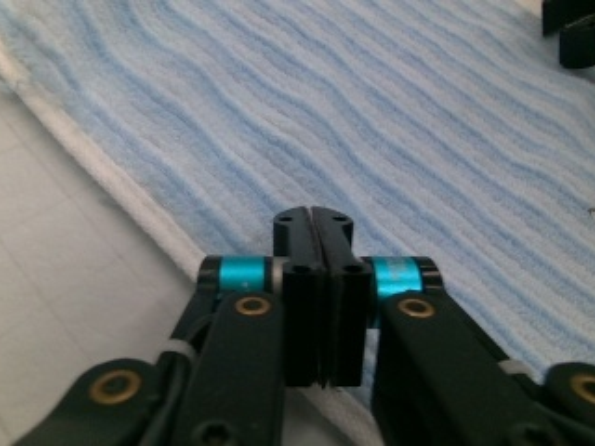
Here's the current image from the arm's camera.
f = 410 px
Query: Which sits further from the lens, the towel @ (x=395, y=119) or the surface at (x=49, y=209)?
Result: The towel @ (x=395, y=119) is the more distant one.
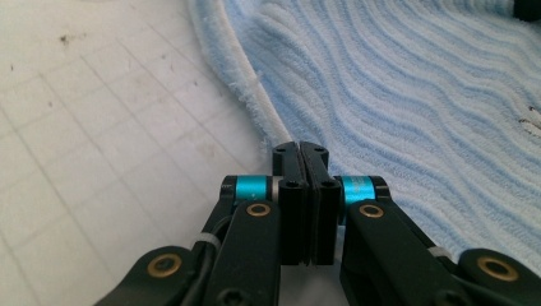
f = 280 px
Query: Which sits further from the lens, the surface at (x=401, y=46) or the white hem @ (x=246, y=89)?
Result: The surface at (x=401, y=46) is the more distant one.
